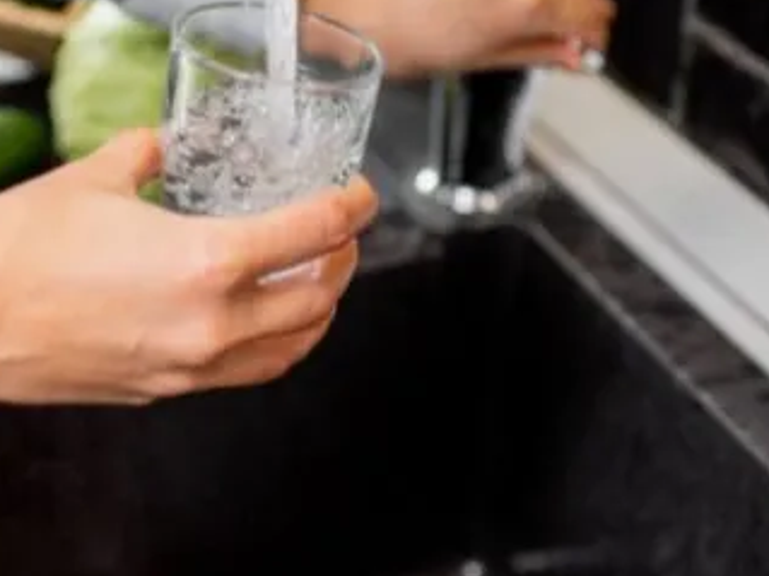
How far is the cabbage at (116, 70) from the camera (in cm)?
83.7
